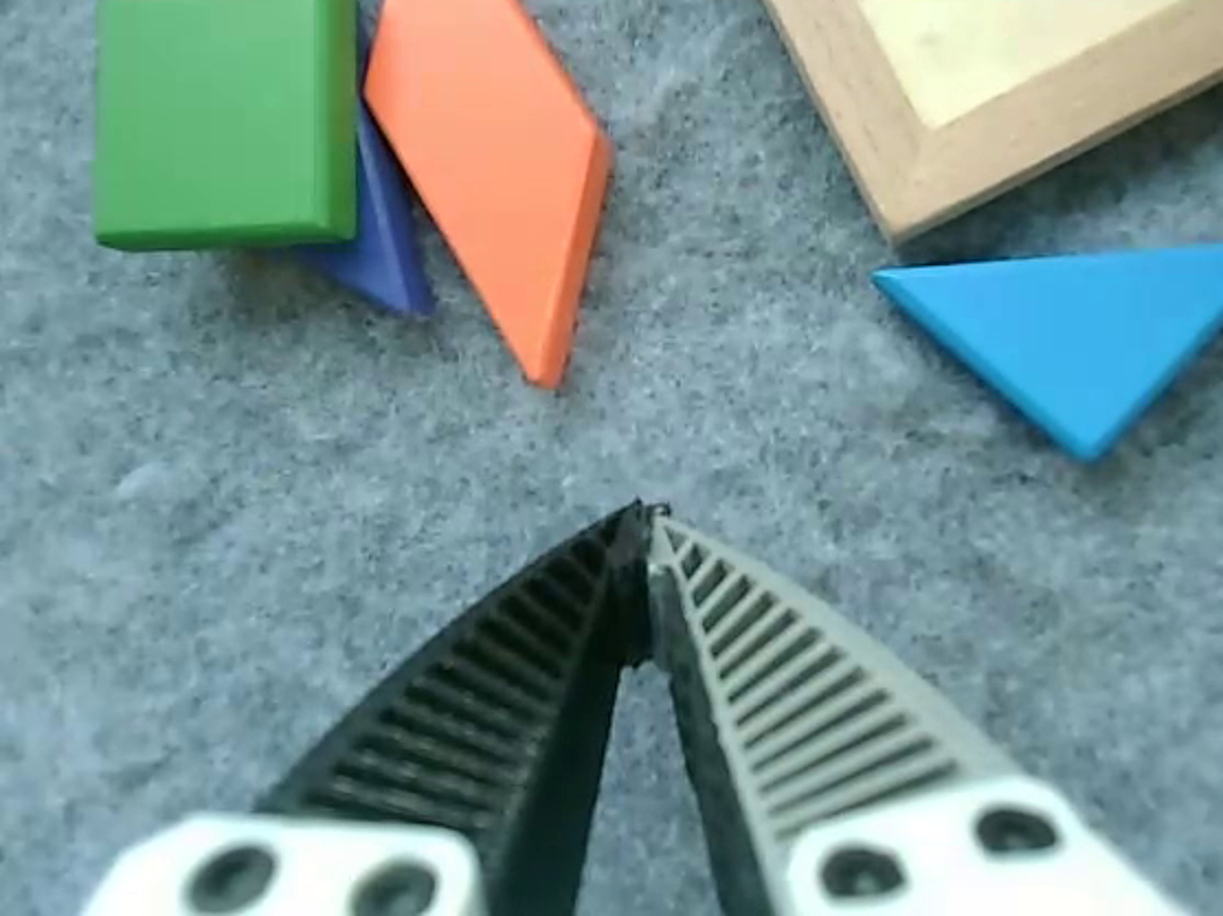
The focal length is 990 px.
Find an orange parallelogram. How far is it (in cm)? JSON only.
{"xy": [486, 115], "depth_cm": 12.9}
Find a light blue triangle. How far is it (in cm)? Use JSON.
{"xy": [1087, 310], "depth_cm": 11.3}
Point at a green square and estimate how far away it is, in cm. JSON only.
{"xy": [220, 106], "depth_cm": 12.8}
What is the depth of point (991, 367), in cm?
11.5
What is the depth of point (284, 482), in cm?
14.1
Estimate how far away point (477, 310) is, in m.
0.136
